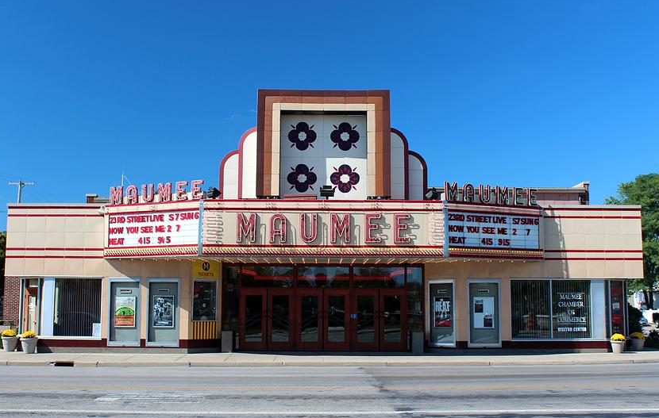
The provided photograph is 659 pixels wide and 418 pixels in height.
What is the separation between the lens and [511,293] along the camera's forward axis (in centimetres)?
2759

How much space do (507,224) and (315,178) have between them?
853 centimetres

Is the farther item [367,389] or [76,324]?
[76,324]

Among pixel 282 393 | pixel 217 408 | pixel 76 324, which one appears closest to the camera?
pixel 217 408

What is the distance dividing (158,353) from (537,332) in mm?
16121

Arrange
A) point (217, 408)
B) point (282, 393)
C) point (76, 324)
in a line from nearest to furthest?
1. point (217, 408)
2. point (282, 393)
3. point (76, 324)

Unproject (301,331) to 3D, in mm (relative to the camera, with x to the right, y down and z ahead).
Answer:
(-1208, 5266, 27211)

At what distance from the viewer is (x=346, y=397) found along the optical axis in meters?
14.9

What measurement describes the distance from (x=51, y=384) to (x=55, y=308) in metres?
10.9

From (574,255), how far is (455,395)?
14625mm

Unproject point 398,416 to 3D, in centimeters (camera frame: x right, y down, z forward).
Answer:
(136, 406, 1247)

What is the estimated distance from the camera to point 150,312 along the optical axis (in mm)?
27048

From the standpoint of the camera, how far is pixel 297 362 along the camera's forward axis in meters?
23.6

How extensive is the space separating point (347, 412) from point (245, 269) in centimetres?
1518

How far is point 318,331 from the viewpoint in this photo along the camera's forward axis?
27169 millimetres

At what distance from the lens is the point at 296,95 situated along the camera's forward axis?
28491mm

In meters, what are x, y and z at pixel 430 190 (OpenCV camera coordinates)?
(4.60, -0.83, 28.95)

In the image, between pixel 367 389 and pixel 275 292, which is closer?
pixel 367 389

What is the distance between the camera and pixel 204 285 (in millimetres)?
27300

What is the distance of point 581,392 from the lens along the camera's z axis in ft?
51.7

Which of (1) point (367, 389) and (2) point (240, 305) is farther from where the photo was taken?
(2) point (240, 305)

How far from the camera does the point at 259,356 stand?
83.1 ft

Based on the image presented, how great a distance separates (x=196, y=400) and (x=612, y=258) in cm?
2036
